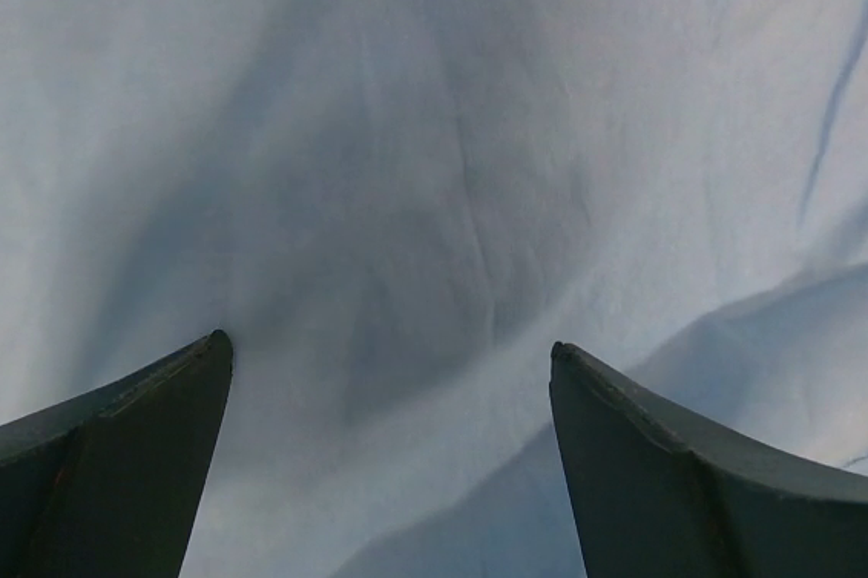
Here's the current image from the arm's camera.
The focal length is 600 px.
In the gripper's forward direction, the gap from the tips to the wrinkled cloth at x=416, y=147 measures 4.6 cm.
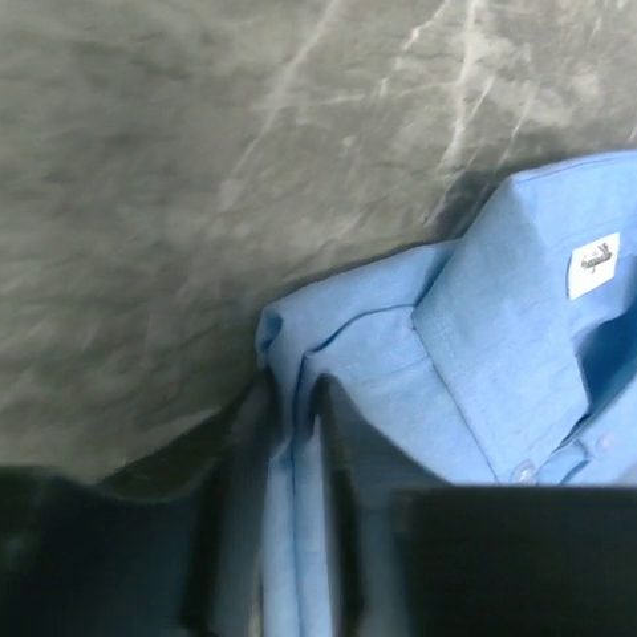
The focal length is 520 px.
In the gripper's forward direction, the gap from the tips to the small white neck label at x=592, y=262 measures 5.9 cm.
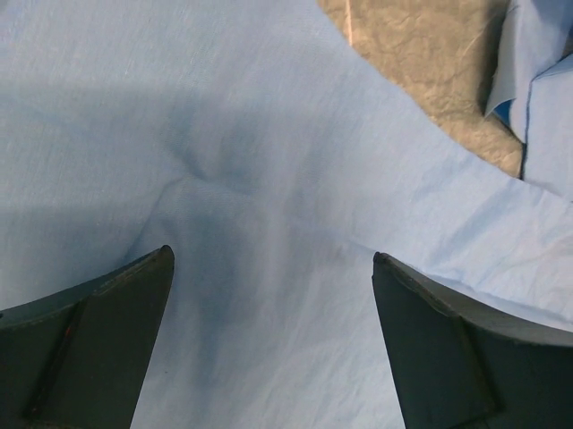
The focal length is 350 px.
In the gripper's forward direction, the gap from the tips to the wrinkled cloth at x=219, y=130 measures 5.2 cm.
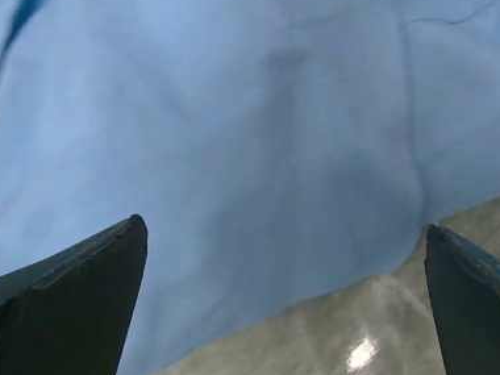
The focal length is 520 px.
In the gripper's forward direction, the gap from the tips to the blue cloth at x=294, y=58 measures 9.1 cm.
